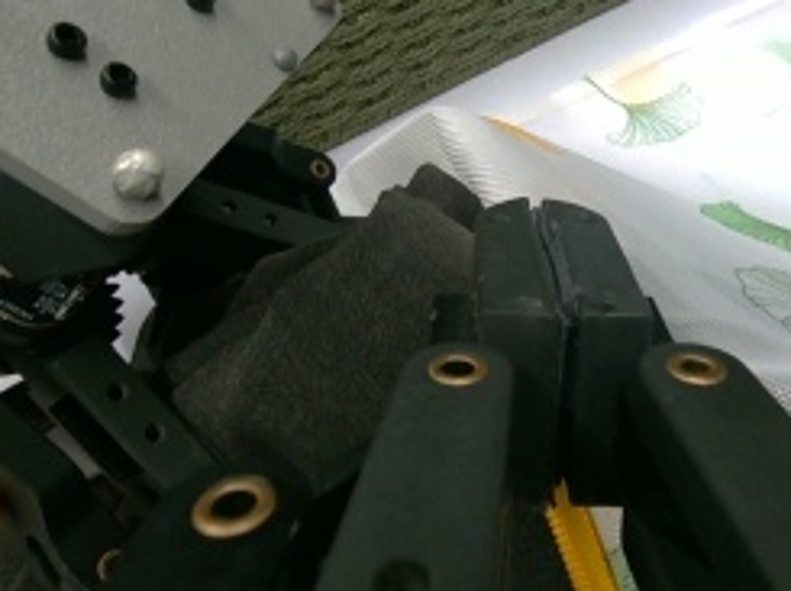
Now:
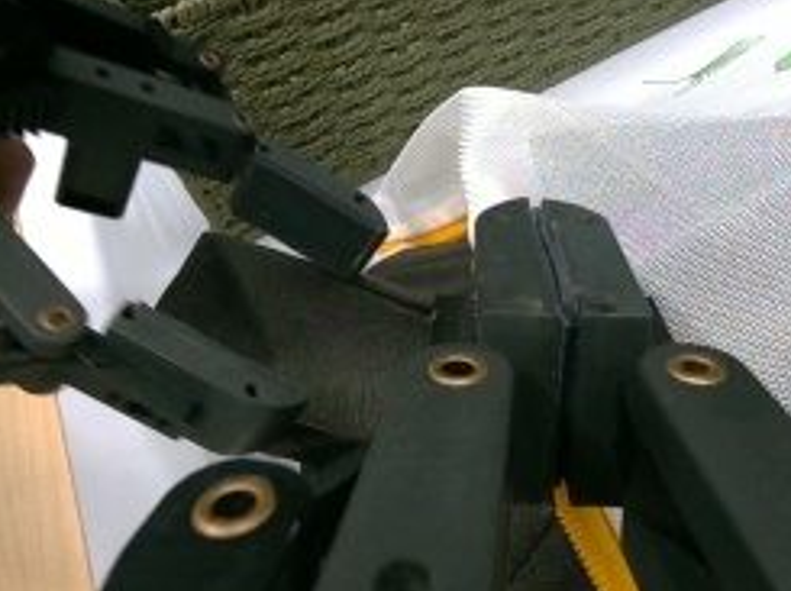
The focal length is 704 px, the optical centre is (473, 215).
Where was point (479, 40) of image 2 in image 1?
[433, 11]
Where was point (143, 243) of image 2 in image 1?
hidden
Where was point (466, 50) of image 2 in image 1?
[420, 21]
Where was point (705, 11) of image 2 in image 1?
out of view
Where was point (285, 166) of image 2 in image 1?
moved
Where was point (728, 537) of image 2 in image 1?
on the gripper
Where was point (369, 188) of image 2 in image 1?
hidden
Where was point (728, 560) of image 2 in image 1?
on the gripper
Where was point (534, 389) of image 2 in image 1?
on the gripper
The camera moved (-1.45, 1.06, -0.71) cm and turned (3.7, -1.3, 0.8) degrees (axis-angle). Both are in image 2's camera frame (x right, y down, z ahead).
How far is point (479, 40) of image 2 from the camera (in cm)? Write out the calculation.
In image 1: (433, 11)
Lens distortion: small
Without the rotation = (433, 11) rotated by (-3.7, 1.3, -0.8) degrees = (447, 60)
Disparity in x = 447 - 479 = -32 px
Pixels from centre = 447 - 473 = -26 px
Depth = (focal length × move right - pixels from centre × move ahead) / disparity = (704 × (-1.45) - (-26) × (-0.71)) / (-32) = (-1020.8 - 18.46) / (-32) = -1039.26 / (-32) = 32.5 cm
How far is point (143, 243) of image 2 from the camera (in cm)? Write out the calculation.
In image 1: hidden, so can't triangulate
Depth by eye ≈ 34.9 cm
